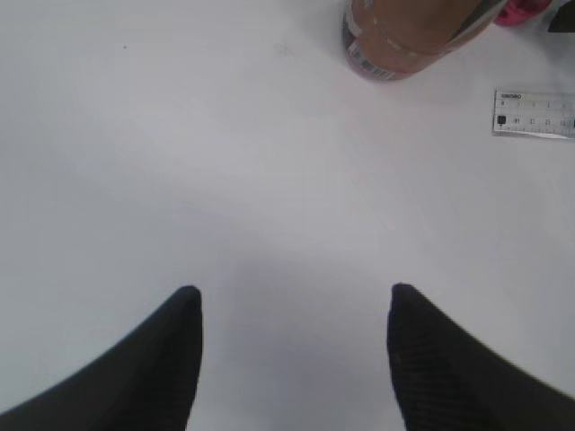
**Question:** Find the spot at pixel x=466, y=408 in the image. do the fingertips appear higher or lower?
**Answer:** higher

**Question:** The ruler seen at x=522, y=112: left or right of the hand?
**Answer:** right

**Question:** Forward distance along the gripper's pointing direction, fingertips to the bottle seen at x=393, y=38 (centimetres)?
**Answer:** 12.0 cm

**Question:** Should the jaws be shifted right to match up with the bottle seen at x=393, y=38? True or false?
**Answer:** true

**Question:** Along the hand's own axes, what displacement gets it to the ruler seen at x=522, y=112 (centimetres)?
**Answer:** 14.6 cm right, 2.3 cm up, 18.6 cm forward

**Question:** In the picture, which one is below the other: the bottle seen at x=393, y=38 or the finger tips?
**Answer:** the finger tips

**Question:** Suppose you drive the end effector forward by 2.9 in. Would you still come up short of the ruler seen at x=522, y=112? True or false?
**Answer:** true

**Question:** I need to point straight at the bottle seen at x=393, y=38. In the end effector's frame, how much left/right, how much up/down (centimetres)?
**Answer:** 4.6 cm right, 6.9 cm up

